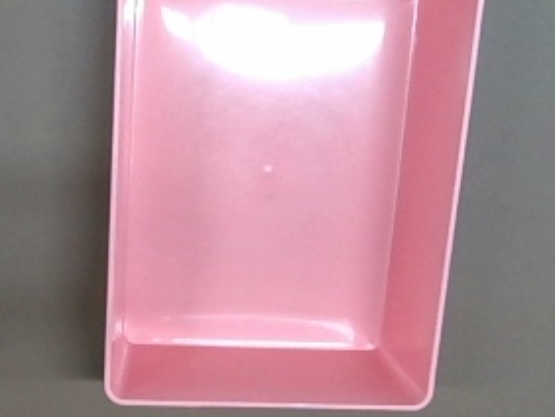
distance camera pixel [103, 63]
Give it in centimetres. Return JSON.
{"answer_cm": 58.1}
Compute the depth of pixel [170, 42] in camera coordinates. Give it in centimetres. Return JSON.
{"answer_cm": 58.7}
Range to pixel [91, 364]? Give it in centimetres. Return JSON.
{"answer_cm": 62.2}
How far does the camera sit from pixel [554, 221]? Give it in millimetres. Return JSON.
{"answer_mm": 666}
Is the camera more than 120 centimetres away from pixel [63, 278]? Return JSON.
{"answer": false}
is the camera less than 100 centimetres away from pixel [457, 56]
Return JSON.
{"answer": true}
